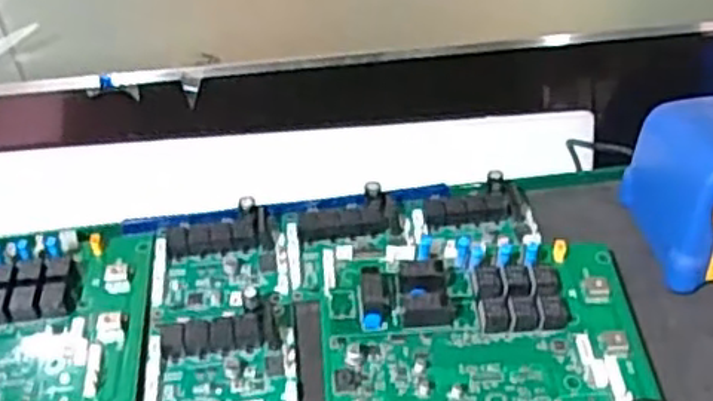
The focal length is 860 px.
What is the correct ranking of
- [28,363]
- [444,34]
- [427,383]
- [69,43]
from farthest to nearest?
1. [444,34]
2. [69,43]
3. [28,363]
4. [427,383]

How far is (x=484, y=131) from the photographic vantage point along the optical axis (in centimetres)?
99.5

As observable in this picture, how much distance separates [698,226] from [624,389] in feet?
0.41

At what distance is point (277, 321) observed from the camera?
0.58m

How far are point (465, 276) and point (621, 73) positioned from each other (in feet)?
2.65

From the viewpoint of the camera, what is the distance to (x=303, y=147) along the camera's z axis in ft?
3.27

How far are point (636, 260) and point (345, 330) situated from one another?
23.3 cm

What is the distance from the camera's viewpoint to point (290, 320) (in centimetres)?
59.1

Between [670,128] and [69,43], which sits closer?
[670,128]

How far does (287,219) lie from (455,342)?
7.18 inches

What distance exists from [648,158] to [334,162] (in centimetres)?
45.3

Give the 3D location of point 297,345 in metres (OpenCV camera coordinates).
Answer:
(-0.038, 0.096, 0.575)

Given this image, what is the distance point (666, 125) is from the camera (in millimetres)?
598

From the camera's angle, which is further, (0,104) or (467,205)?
(0,104)

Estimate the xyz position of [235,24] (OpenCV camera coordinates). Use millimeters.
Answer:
(-142, -209, 1036)

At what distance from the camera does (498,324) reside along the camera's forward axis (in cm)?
53.7

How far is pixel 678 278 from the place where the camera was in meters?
0.58

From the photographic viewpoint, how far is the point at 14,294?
1.963 feet

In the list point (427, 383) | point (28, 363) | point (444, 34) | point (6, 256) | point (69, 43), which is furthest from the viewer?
point (444, 34)

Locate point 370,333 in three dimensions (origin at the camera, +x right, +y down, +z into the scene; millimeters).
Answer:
(9, 82, 528)

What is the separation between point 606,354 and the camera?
20.68 inches

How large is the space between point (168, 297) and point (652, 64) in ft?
2.90
